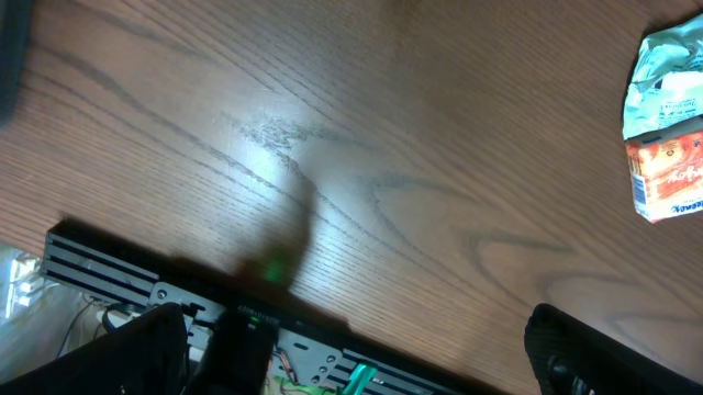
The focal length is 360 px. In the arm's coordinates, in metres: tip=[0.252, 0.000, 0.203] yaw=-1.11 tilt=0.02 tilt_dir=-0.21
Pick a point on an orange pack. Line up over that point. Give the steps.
Orange pack: at (665, 151)
Spot straight below the gripper: (350, 125)
Gap right in the image ~ 0.243 m
Gap up in the image ~ -0.010 m
Image right, in the arm's axes = (cos(yaw), sin(yaw)) = (cos(-1.11), sin(-1.11)) = (0.445, -0.896)
Image up, in the arm's axes = (-sin(yaw), cos(yaw)) = (0.896, 0.445)
Move = gap right * image right + gap up * image up = 0.243 * (0.445, -0.896) + (-0.010) * (0.896, 0.445) = (0.099, -0.222) m
Goal = tip + move = (0.252, 0.000) + (0.099, -0.222) = (0.351, -0.222) m
Length of the move = sqrt(0.099**2 + (-0.222)**2) = 0.243 m
Lined up to begin with (within 0.02 m)? 0.243 >= 0.02, so no
